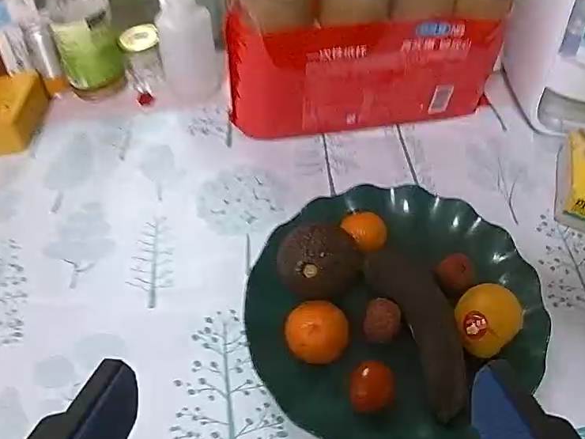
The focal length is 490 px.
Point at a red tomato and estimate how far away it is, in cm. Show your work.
Location: (370, 378)
Opposite edges: (369, 360), (372, 412)
Apparent size = √((372 − 369)² + (412 − 360)²) = 52 px
Actual size ≈ 3.6 cm
Distance from the camera = focal length × actual size / apparent size = 490 × 3.6 / 52 = 33.9 cm
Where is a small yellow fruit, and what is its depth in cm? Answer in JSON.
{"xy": [488, 310], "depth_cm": 32.8}
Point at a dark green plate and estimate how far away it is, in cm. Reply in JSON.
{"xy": [427, 225], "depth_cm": 42.0}
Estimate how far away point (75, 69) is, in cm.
50.4
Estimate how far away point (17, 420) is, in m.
0.320
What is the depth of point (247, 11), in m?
0.368
